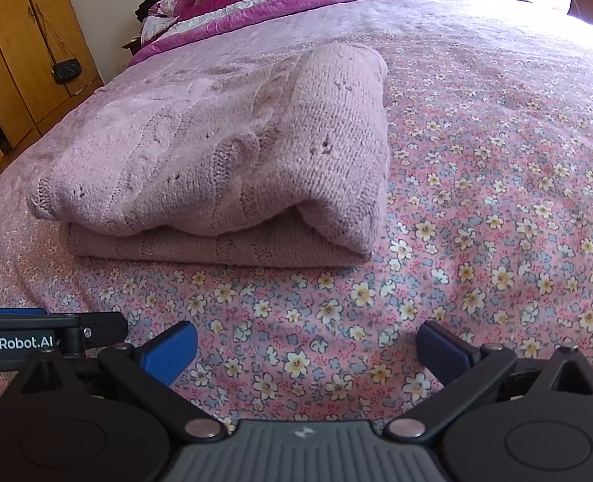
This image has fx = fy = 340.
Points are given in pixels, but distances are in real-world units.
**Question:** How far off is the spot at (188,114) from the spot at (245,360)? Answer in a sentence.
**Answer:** As the crow flies, the spot at (245,360) to the spot at (188,114) is 17.6 centimetres.

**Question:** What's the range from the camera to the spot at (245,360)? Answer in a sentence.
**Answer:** The spot at (245,360) has a depth from the camera of 15.8 centimetres.

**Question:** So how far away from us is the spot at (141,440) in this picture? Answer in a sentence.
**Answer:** The range from the camera to the spot at (141,440) is 5.0 centimetres.

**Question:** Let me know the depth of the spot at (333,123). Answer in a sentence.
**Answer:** The camera is separated from the spot at (333,123) by 15.2 centimetres.

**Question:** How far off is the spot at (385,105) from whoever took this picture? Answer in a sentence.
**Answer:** The range from the camera to the spot at (385,105) is 27.5 centimetres.

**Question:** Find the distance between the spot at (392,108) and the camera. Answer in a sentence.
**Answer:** The spot at (392,108) sits 26.9 centimetres from the camera.

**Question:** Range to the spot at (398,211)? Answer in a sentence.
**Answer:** The z-distance from the camera to the spot at (398,211) is 19.0 centimetres.

